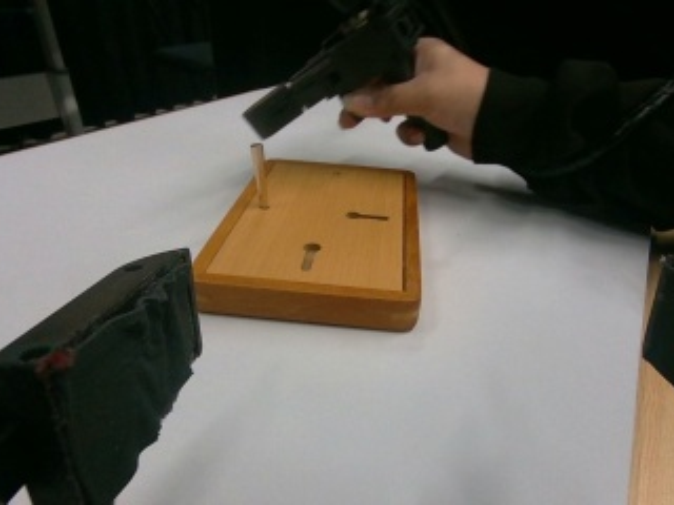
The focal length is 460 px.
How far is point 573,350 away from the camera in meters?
0.23

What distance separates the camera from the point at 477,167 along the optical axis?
17.04 inches

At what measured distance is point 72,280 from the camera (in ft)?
0.89

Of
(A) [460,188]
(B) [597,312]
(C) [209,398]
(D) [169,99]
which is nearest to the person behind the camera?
(C) [209,398]

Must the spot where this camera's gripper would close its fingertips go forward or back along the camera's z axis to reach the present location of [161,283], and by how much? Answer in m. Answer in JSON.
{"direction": "back", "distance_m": 0.032}

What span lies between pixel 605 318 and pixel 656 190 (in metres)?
0.12

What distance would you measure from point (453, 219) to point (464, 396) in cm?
17.0

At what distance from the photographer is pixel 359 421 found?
19.0 centimetres

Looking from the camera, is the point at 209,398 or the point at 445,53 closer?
the point at 209,398

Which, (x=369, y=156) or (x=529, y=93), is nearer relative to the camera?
(x=529, y=93)

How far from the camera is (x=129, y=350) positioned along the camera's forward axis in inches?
2.79

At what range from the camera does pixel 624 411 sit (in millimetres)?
193

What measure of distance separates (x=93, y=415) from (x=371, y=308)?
172 millimetres

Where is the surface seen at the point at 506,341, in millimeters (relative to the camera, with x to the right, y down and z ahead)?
(89, 47, 231)

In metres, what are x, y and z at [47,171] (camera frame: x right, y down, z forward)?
(-0.236, -0.066, 0.396)

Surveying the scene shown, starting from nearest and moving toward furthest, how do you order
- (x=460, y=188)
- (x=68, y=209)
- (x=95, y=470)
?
(x=95, y=470) < (x=68, y=209) < (x=460, y=188)

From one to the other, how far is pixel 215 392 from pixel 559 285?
0.21 meters

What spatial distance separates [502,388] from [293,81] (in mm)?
242

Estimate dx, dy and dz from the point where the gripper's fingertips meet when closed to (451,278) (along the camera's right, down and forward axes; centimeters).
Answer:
(5.1, 0.9, 16.5)

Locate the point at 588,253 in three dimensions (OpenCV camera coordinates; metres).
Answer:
(0.177, 0.001, 0.305)

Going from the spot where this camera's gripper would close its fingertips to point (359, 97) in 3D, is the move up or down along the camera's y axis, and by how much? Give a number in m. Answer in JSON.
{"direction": "up", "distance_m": 0.117}

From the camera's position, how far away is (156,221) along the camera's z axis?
32.8 cm

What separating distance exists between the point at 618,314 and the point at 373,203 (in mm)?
171

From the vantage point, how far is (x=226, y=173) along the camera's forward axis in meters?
0.40

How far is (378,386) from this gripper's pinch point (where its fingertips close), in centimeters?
10.8

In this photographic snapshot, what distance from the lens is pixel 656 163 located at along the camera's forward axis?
0.943ft

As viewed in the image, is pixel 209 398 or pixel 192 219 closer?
pixel 209 398
